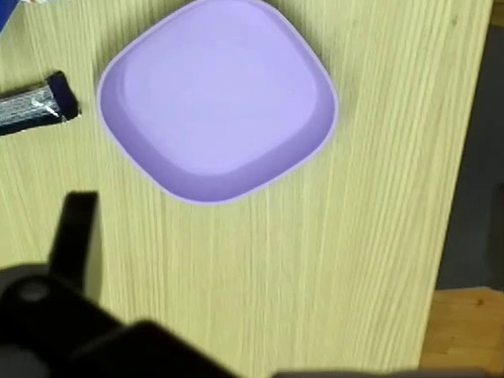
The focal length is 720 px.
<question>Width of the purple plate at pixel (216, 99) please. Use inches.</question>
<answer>I'd put it at 7.2 in.</answer>
